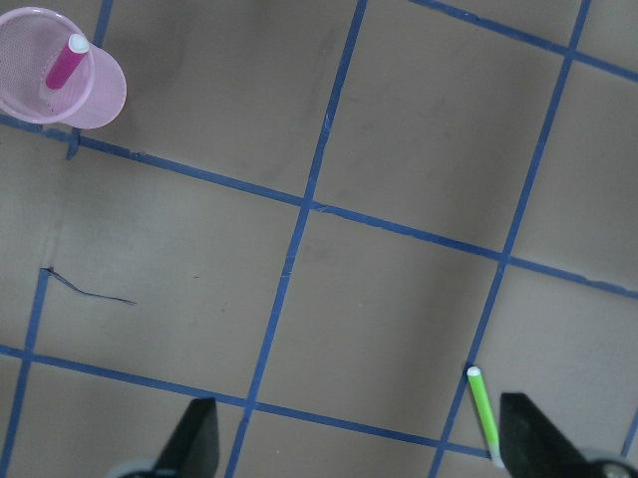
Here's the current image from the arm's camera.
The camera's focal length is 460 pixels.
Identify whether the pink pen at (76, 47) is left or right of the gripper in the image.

Left.

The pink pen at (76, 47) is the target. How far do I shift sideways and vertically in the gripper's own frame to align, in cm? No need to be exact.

20 cm to the left and 18 cm up.

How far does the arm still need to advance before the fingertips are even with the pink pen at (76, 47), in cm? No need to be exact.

22 cm.

